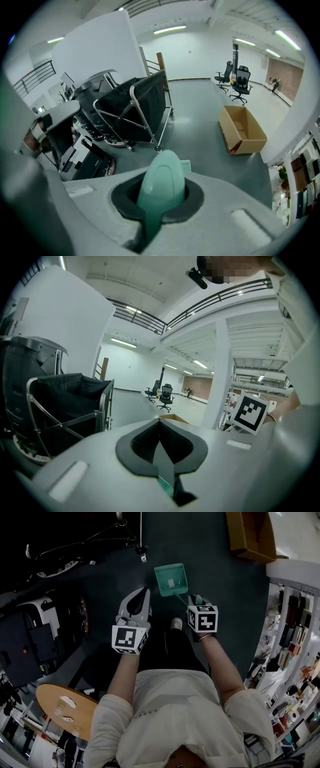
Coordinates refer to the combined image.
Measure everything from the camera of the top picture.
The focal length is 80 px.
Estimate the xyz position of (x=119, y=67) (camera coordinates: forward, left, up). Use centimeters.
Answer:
(92.5, 66.2, 98.7)

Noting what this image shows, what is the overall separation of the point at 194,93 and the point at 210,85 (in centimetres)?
109.4

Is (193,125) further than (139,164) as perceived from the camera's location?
Yes

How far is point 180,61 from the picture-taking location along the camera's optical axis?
2.553 m

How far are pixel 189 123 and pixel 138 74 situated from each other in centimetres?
115.4

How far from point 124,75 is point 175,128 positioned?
1210 millimetres

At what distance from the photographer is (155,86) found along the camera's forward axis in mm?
676

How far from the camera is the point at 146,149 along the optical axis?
3.410ft

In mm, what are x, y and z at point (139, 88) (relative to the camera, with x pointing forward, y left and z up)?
(449, 136, 264)

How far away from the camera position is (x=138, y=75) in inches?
41.44

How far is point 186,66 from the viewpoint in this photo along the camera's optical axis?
2.648m

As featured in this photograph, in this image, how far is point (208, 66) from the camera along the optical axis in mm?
2344

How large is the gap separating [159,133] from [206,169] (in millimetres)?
754

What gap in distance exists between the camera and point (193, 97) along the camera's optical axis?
5.802ft

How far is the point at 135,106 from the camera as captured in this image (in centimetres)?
45.0

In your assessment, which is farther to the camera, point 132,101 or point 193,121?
point 193,121

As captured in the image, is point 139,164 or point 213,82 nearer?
point 139,164
